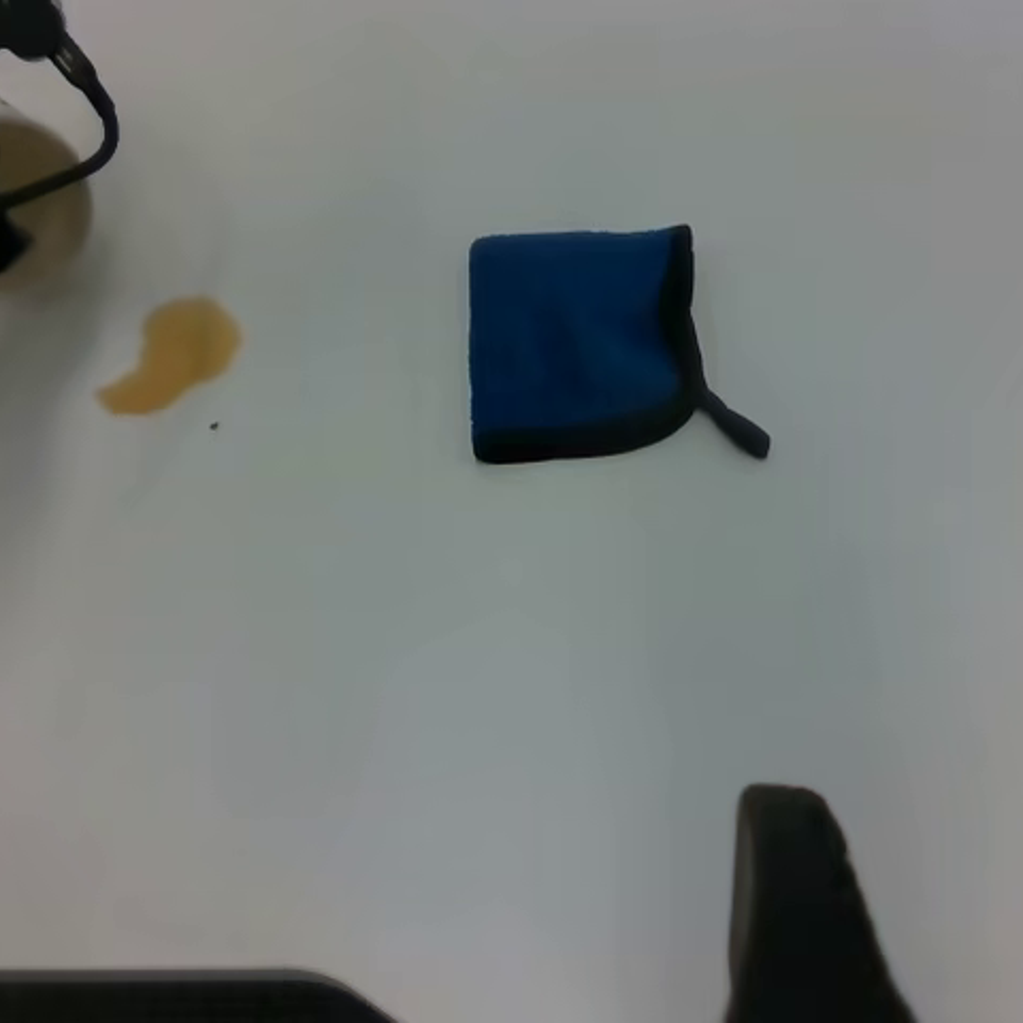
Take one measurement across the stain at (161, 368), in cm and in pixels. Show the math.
Real span ≈ 7.4 cm
Endpoints: (115, 415), (222, 308)
Apparent span = sqrt((222 - 115)^2 + (415 - 308)^2) = 151 px
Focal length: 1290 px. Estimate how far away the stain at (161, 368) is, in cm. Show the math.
Depth = focal length * real span / apparent span = 1290 * 7.4 / 151 = 63.2 cm
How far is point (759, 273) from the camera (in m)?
0.623
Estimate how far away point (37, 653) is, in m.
0.540
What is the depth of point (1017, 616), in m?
0.521
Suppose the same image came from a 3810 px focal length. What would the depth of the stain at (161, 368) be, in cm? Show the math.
Depth = focal length * real span / apparent span = 3810 * 7.4 / 151 = 186.7 cm
